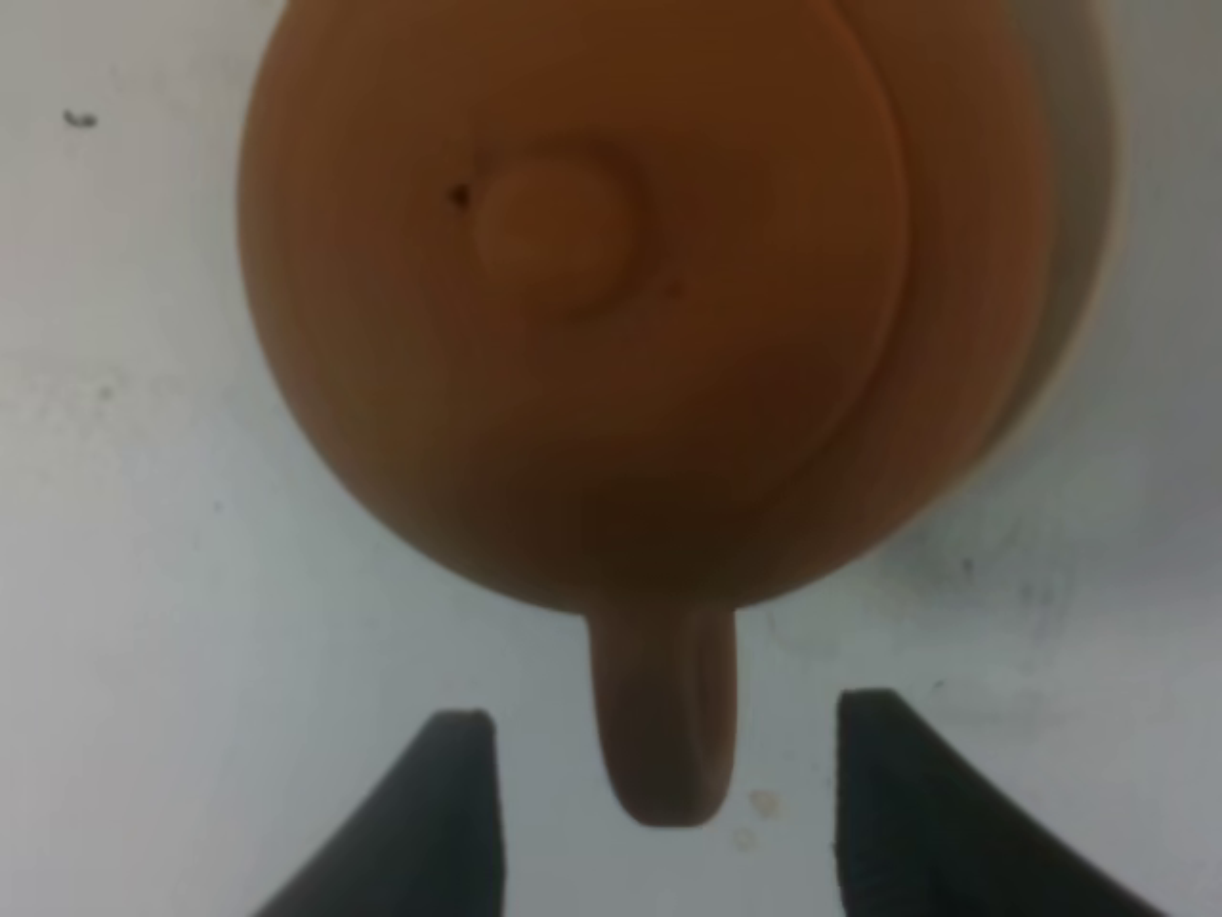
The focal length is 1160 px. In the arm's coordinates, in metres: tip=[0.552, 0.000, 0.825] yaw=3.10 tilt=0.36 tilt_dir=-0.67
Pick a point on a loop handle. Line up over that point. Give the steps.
Loop handle: at (667, 717)
Spot straight below the gripper: (653, 725)
Gap right in the picture ≈ 0.002 m
Gap up in the picture ≈ 0.001 m
Picture right, in the arm's axes = (cos(yaw), sin(yaw)) = (cos(3.10), sin(3.10)) = (-0.999, 0.042)
Picture up, in the arm's axes = (-sin(yaw), cos(yaw)) = (-0.042, -0.999)
Move = gap right * picture right + gap up * picture up = 0.002 * (-0.999, 0.042) + 0.001 * (-0.042, -0.999) = (-0.002, -0.001) m
Goal = tip + move = (0.552, 0.000) + (-0.002, -0.001) = (0.550, -0.001) m
Length of the move = sqrt((-0.002)^2 + (-0.001)^2) = 0.002 m
Lined up already (within 0.02 m)? 0.002 < 0.02, so yes
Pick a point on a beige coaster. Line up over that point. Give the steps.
Beige coaster: at (1083, 251)
Spot straight below the gripper: (653, 725)
Gap right in the picture ≈ 0.045 m
Gap up in the picture ≈ 0.051 m
Picture right, in the arm's axes = (cos(yaw), sin(yaw)) = (cos(3.10), sin(3.10)) = (-0.999, 0.042)
Picture up, in the arm's axes = (-sin(yaw), cos(yaw)) = (-0.042, -0.999)
Move = gap right * picture right + gap up * picture up = 0.045 * (-0.999, 0.042) + 0.051 * (-0.042, -0.999) = (-0.047, -0.049) m
Goal = tip + move = (0.552, 0.000) + (-0.047, -0.049) = (0.505, -0.049) m
Length of the move = sqrt((-0.047)^2 + (-0.049)^2) = 0.068 m
Lined up already (within 0.02 m)? 0.068 >= 0.02, so no
